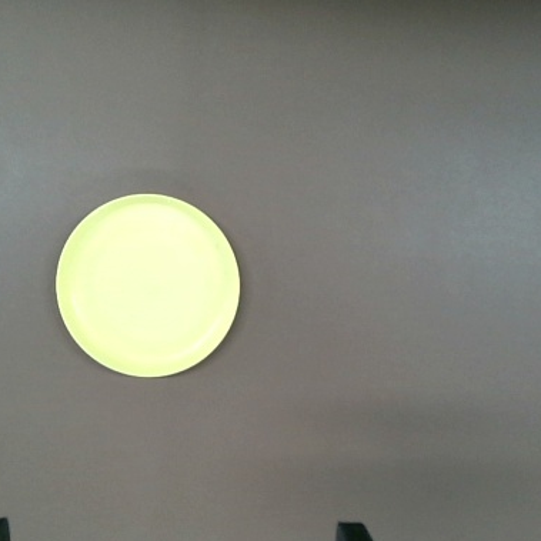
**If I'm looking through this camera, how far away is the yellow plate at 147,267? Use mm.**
570 millimetres

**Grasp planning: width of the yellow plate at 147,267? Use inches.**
7.3 inches

